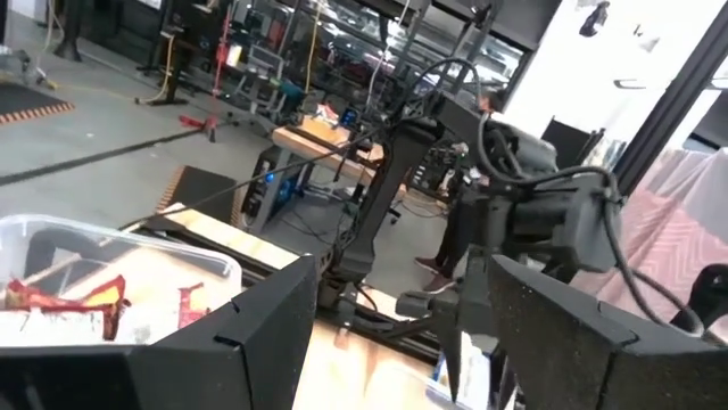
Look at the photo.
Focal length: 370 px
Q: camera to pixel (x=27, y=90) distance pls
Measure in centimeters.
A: 303 cm
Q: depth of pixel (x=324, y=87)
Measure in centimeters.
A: 430 cm
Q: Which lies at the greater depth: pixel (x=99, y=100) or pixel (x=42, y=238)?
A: Pixel (x=99, y=100)
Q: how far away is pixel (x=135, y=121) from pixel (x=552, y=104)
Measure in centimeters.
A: 463 cm
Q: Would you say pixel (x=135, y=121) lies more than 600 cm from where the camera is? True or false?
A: False
